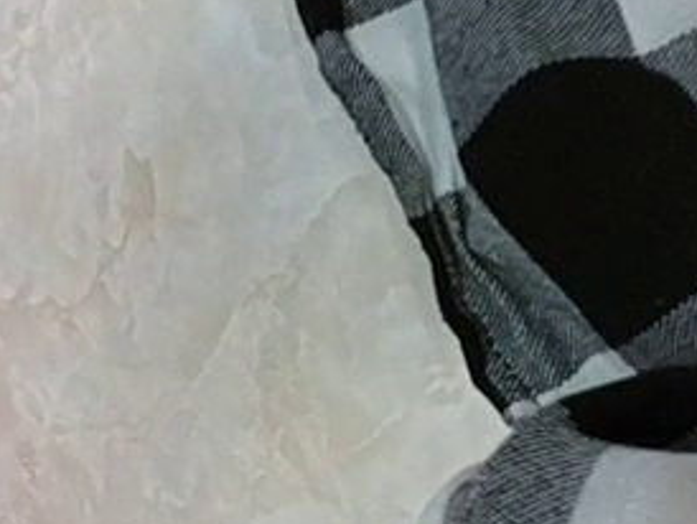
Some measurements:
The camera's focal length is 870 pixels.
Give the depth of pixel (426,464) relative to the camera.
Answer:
185 millimetres
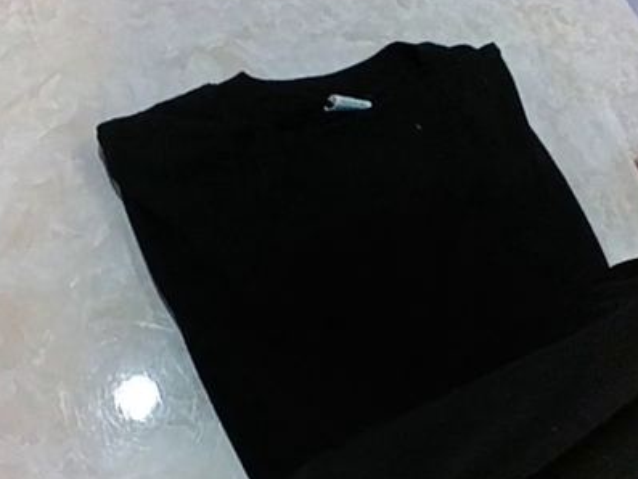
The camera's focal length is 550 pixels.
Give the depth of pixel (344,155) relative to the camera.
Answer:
338 millimetres
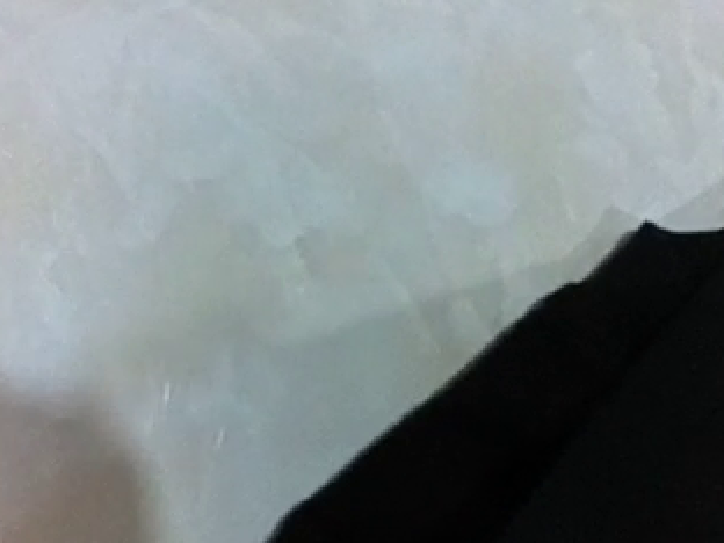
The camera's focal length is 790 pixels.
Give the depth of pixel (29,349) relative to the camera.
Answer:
99 millimetres
